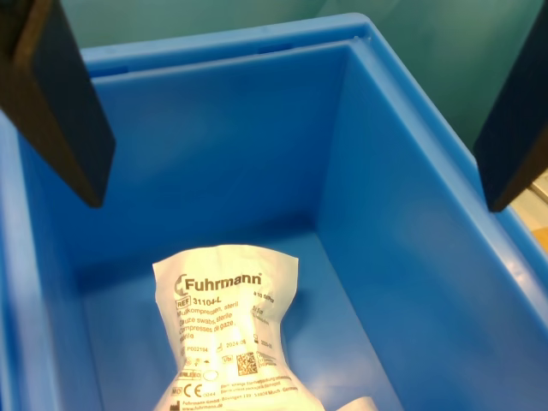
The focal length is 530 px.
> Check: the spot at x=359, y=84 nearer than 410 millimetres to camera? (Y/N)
Y
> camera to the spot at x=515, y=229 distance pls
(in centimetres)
16.2 centimetres
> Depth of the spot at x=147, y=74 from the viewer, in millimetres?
191 millimetres
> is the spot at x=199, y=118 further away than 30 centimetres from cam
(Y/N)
N
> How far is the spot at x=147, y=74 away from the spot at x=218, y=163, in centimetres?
6.3 centimetres
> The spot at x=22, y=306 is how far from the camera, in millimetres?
136 millimetres
